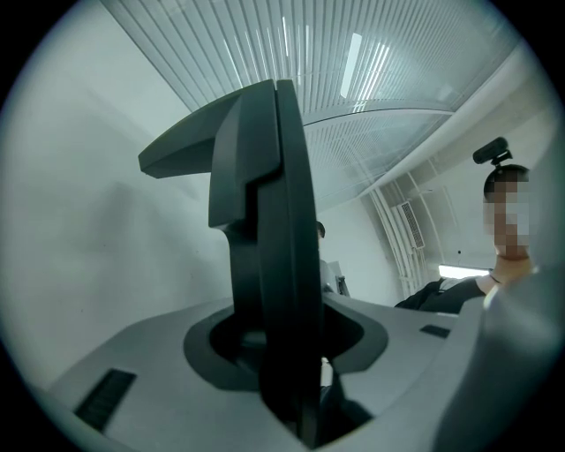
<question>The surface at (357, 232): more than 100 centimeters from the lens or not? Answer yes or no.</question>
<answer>yes</answer>
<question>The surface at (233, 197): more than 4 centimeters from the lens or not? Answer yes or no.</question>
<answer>yes</answer>
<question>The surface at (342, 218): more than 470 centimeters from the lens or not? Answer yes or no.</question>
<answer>no</answer>
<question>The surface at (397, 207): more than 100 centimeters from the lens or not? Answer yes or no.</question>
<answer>yes</answer>
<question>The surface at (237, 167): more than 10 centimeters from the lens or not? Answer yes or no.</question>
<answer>no</answer>
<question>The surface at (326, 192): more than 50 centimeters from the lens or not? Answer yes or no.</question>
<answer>yes</answer>
